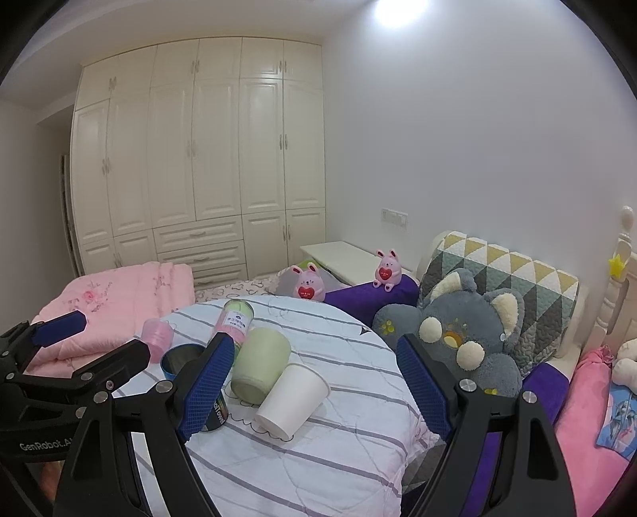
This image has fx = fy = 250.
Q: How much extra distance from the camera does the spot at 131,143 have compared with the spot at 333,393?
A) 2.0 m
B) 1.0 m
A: B
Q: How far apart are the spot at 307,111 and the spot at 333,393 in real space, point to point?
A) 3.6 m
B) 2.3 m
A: B
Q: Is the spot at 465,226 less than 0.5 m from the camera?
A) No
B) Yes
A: A
